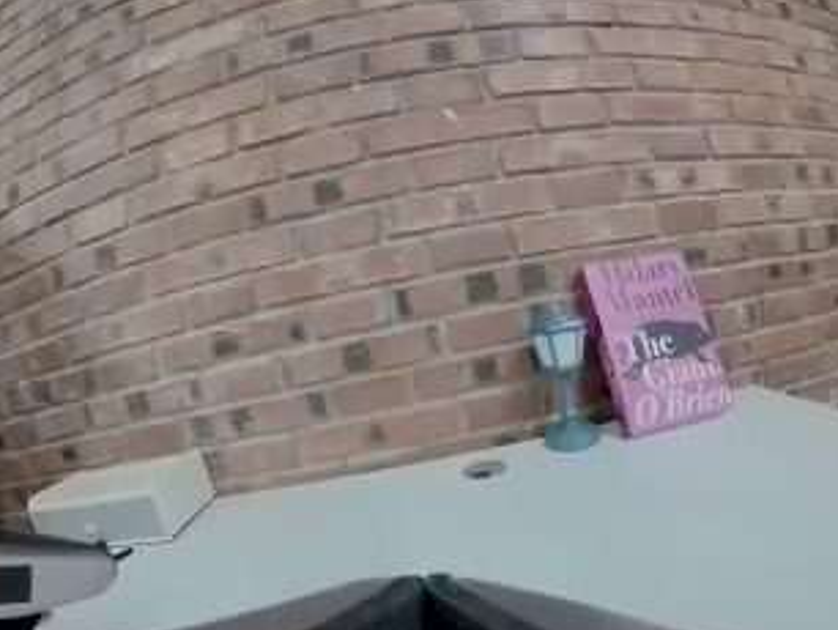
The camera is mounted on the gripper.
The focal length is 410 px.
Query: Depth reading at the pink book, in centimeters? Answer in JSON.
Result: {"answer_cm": 50.5}
